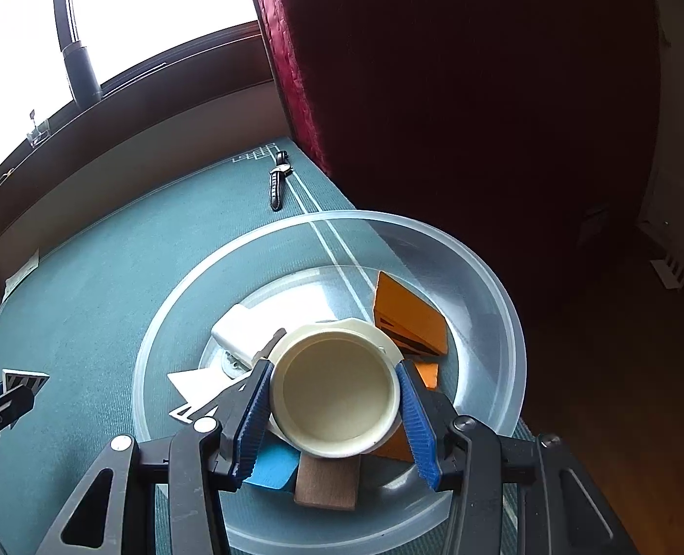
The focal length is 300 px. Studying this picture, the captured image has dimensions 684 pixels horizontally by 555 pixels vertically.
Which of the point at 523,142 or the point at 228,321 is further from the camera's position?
the point at 523,142

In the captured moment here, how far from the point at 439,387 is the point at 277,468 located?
96 millimetres

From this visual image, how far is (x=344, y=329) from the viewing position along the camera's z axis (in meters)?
0.119

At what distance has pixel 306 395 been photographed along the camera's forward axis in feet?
0.364

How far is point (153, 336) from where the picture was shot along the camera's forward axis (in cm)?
17.0

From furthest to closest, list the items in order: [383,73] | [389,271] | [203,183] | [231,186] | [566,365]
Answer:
[566,365] > [203,183] > [231,186] > [383,73] > [389,271]

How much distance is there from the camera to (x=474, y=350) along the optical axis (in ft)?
0.526

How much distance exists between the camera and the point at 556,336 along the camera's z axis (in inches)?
32.94

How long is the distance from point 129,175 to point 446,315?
0.664m

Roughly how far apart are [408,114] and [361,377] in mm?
390

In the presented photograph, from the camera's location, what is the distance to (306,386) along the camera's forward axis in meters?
0.112

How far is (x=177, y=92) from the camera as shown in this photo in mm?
458

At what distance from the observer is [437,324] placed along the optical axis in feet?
0.578

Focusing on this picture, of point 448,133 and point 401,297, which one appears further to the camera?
point 448,133

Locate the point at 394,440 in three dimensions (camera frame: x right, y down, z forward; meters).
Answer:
(0.024, 0.075, 0.123)

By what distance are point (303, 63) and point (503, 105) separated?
1.136 feet

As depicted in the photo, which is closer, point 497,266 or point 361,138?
point 361,138

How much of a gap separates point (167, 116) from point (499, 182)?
26.54 inches

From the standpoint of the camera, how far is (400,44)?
1.024ft

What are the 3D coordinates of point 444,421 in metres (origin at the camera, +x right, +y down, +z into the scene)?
(0.030, 0.041, 0.075)

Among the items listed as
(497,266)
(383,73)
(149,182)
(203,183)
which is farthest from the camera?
(497,266)

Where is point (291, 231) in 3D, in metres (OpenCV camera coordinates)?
(-0.041, -0.038, 0.242)

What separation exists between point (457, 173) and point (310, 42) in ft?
1.017
